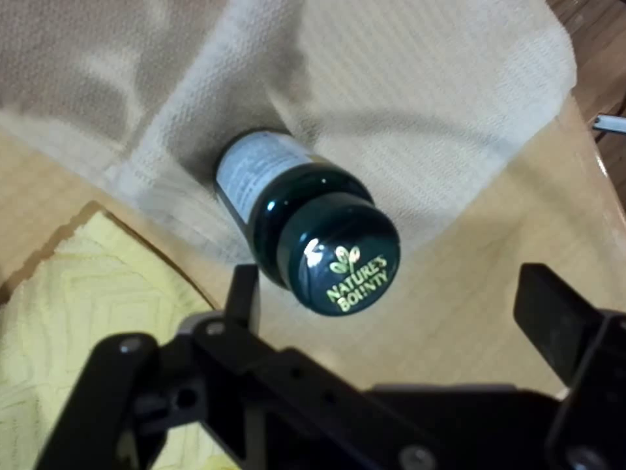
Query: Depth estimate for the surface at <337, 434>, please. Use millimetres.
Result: It's 75 millimetres away.
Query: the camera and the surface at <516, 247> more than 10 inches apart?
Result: Yes
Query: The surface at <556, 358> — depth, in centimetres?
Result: Roughly 13.9 centimetres.
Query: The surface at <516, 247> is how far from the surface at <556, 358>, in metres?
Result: It's about 0.206 metres.
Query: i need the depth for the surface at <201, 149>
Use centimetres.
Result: 22.3 centimetres or so.
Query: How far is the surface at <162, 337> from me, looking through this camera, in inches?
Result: Looks like 10.0 inches.
